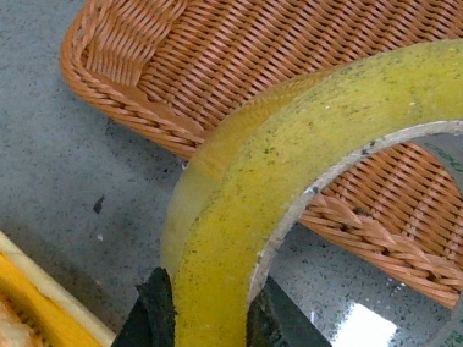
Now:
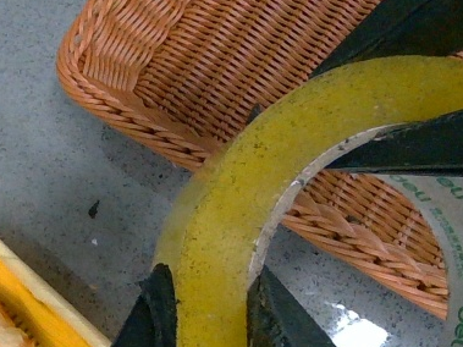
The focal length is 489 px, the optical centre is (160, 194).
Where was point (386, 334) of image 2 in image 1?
[395, 326]
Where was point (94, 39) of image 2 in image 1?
[97, 34]
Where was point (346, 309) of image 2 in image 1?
[354, 302]
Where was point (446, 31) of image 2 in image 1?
moved
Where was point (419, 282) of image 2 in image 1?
[429, 273]
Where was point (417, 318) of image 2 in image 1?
[426, 310]
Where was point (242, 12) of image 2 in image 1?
[246, 5]
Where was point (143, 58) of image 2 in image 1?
[146, 52]
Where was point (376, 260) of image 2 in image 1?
[385, 252]
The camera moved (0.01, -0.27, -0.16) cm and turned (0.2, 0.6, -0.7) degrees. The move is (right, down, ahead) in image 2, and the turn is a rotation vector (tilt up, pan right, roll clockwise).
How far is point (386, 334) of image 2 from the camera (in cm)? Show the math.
Same point in image 1: (395, 326)
Lens distortion: small
Without the rotation = (395, 326) rotated by (-0.2, -0.6, 0.7) degrees = (387, 330)
Shift in y = 330 - 334 = -4 px, too small to triangulate
Depth ≈ 29.5 cm
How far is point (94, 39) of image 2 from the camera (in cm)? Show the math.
Same point in image 1: (97, 34)
Lens distortion: small
Without the rotation = (97, 34) rotated by (-0.2, -0.6, 0.7) degrees = (94, 35)
Shift in y = 35 - 39 = -4 px, too small to triangulate
Depth ≈ 30.6 cm
